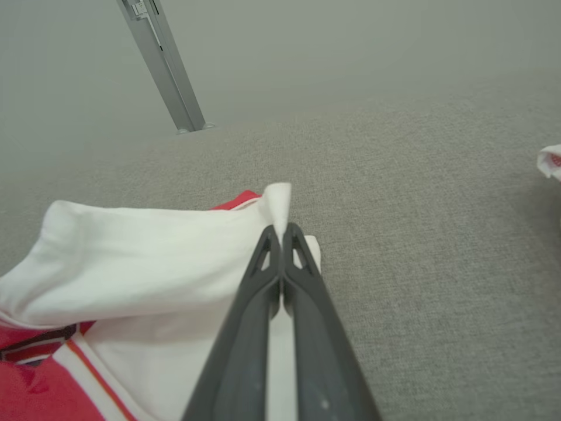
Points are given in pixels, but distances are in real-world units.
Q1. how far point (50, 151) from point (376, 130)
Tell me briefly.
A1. Roughly 816 millimeters in a straight line.

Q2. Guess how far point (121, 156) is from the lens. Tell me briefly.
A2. Estimated at 349 millimeters.

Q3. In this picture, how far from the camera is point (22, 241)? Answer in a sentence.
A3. Point (22, 241) sits about 257 millimeters away.

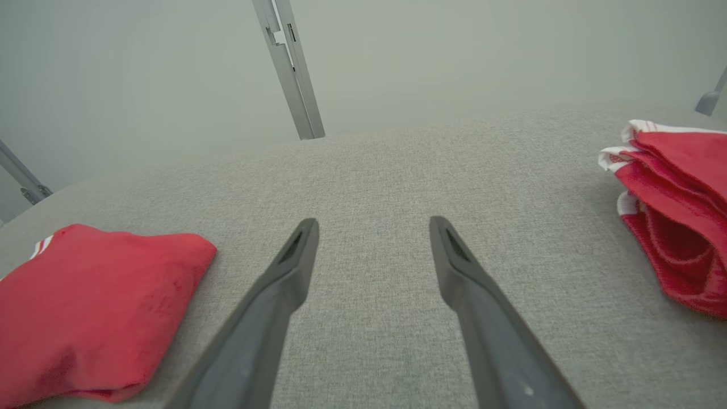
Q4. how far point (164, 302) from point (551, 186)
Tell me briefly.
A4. Roughly 314 millimeters in a straight line.

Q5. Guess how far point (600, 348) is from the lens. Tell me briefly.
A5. Estimated at 144 millimeters.

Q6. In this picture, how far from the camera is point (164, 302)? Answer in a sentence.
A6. Point (164, 302) sits about 185 millimeters away.

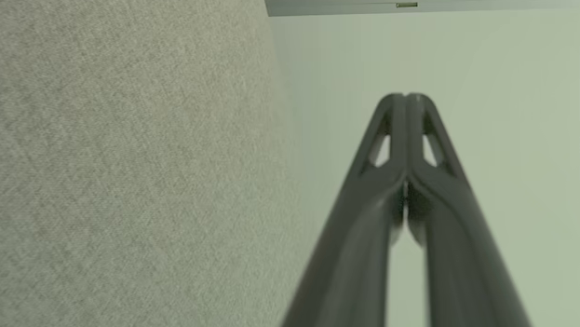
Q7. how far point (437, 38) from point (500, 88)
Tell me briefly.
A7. Roughly 152 millimeters in a straight line.

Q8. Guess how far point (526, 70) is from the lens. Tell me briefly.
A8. Estimated at 703 millimeters.

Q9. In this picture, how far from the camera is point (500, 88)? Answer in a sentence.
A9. Point (500, 88) sits about 736 millimeters away.

